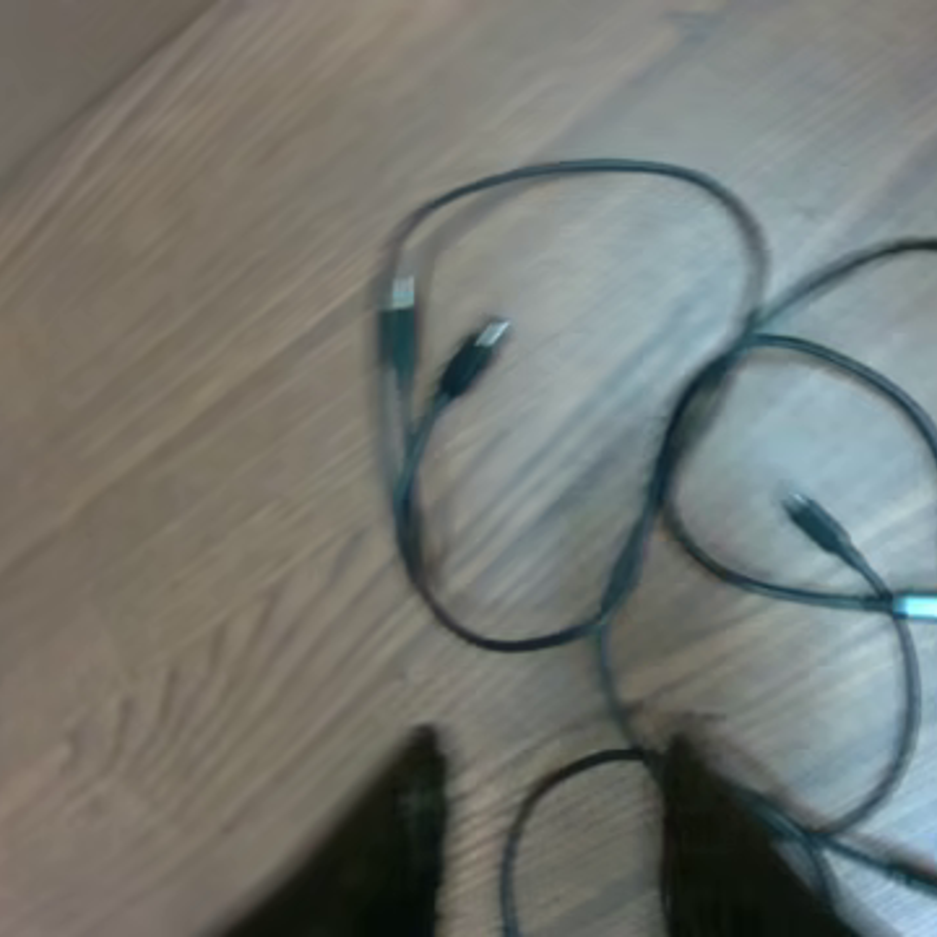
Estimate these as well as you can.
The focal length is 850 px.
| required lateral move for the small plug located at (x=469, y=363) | left |
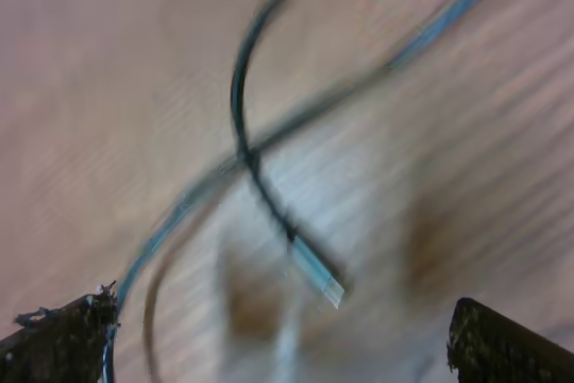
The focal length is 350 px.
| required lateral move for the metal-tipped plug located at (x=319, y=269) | right |
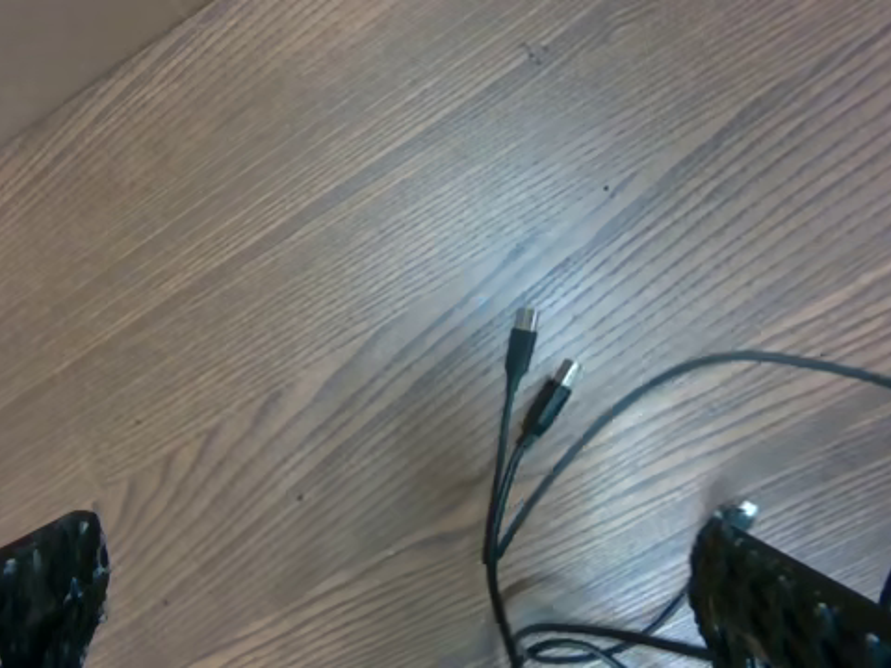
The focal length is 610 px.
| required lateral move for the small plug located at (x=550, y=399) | right |
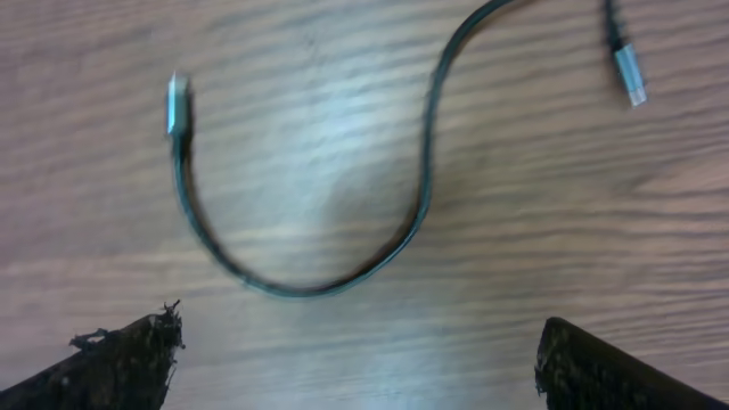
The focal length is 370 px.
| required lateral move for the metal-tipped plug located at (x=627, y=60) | right |
